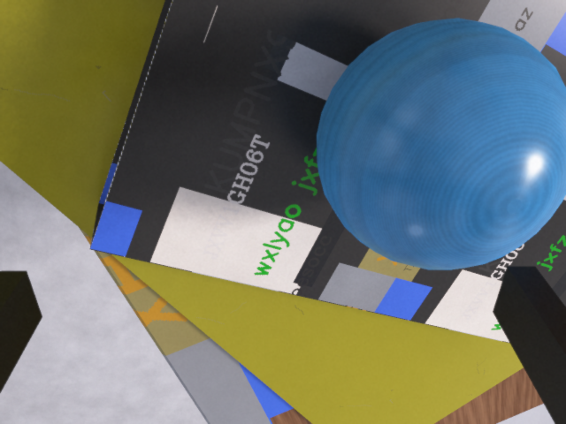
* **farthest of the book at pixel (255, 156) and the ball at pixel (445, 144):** The book
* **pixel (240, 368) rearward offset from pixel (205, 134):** 4.0 in
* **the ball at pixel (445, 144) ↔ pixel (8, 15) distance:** 5.4 in
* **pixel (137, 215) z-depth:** 6.3 in
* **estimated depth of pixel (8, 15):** 5.9 in
